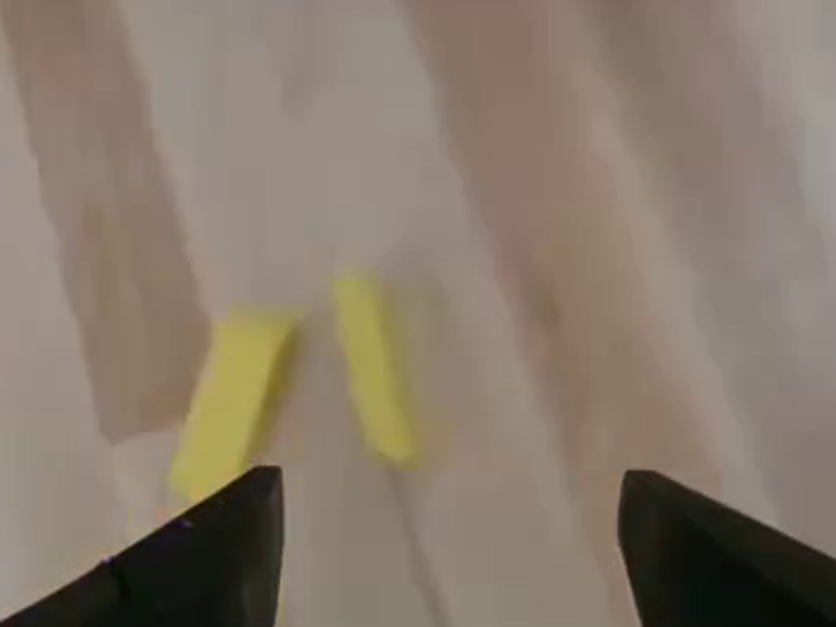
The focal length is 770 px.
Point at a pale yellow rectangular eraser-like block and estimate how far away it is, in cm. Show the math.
Position in the image: (250, 338)
Edge pixels: (196, 393), (264, 415)
Size in pixels = sqrt((264 - 196)**2 + (415 - 393)**2) = 71 px
Real size ~ 2.2 cm
Depth = focal length * real size / size in pixels = 770 * 2.2 / 71 = 23.9 cm
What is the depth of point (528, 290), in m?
0.213
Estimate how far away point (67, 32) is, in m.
0.272
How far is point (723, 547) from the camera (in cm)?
7.9
